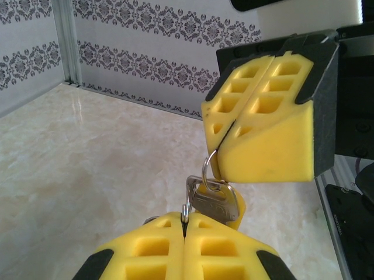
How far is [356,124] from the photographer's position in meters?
0.119

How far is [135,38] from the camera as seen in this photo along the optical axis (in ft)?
2.072

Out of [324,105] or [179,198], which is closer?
[324,105]

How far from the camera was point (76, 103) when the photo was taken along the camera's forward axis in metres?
0.599

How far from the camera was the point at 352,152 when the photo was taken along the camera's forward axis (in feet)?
0.411

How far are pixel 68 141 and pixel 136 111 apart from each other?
193 mm

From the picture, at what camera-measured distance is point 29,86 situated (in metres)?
0.603

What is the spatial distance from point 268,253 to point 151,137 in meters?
0.480

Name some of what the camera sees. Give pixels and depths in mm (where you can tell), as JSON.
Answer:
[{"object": "key", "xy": [238, 212]}, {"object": "table", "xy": [88, 164], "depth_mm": 438}]

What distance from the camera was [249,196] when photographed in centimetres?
43.1

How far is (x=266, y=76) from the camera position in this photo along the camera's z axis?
0.338 feet

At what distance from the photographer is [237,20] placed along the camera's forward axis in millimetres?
542

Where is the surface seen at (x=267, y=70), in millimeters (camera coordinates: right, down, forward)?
(39, -33, 106)

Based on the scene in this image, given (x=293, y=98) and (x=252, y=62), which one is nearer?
(x=293, y=98)

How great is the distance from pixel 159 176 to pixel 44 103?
373mm

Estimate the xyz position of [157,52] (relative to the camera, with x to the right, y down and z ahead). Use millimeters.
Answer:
(-70, -248, 638)

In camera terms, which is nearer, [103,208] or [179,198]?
[103,208]

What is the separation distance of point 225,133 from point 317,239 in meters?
0.386
